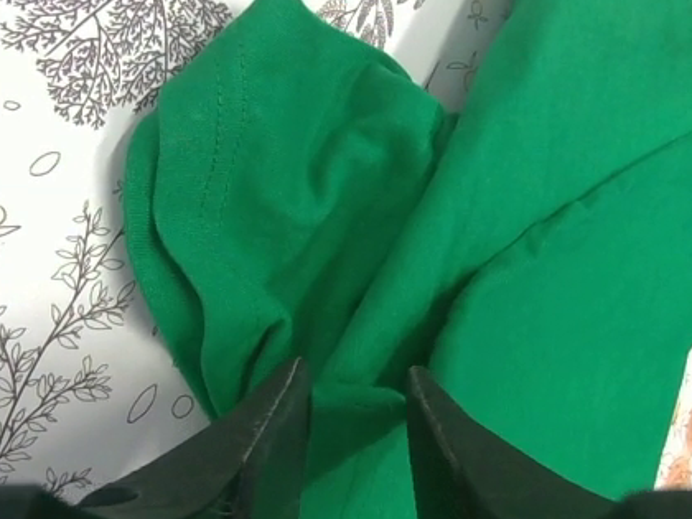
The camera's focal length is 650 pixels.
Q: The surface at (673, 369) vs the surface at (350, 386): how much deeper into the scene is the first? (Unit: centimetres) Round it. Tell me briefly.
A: Estimated 18 cm.
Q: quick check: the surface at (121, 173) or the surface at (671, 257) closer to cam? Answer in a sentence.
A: I'd say the surface at (121, 173).
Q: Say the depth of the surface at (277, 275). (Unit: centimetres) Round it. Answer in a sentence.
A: I'd say 18 cm.
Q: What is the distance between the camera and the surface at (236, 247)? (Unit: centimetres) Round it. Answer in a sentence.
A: It's roughly 17 cm from the lens.
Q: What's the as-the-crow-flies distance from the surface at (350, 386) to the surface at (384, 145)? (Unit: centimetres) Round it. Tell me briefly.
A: About 7 cm, straight-line.
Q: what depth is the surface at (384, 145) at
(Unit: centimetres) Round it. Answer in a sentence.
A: Its depth is about 19 cm.
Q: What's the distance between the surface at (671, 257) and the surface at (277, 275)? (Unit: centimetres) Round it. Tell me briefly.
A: 25 cm or so.
